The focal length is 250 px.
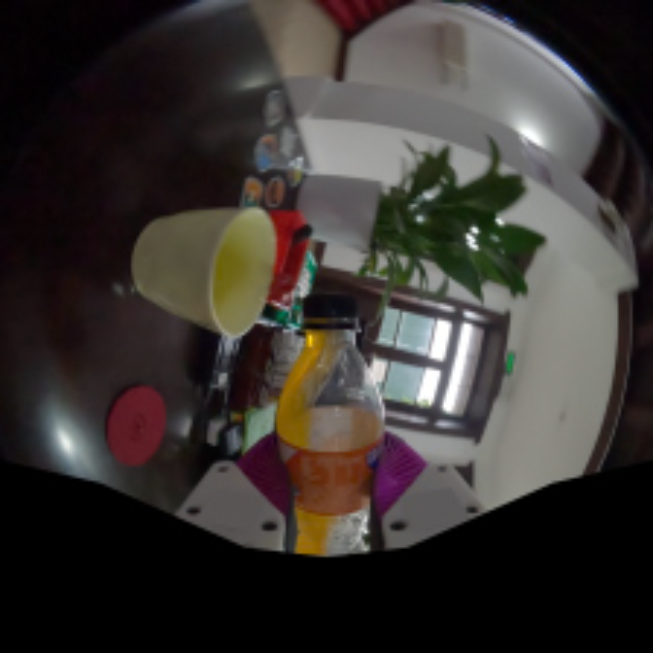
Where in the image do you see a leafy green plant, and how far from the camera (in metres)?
[453, 225], 0.373 metres

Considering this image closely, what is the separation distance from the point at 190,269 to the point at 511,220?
5.373 feet

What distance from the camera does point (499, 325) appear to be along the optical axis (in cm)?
303.5

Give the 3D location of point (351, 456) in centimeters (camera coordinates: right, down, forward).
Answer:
(1.0, 5.4, 9.5)

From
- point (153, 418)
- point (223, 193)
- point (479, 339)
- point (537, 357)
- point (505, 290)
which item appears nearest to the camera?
point (153, 418)

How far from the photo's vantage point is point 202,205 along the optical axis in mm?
215

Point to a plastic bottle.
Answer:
(330, 424)

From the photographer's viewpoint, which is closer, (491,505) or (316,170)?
(316,170)

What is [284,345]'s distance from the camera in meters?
0.443

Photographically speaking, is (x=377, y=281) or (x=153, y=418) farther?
(x=377, y=281)

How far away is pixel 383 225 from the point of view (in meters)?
0.482

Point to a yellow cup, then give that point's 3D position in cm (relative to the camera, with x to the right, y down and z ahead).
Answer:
(211,269), at (-6.3, -3.0, 12.6)

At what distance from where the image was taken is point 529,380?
8.205ft

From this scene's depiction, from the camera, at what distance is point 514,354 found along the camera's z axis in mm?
2847

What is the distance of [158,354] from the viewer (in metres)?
0.206

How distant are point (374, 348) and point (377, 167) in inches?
107.10

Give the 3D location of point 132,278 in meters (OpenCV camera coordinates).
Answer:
(-0.156, -0.037, 0.155)

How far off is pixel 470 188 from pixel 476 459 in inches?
151.43

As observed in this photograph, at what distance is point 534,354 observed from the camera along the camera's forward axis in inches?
98.28

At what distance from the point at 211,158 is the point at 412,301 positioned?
11.468 feet
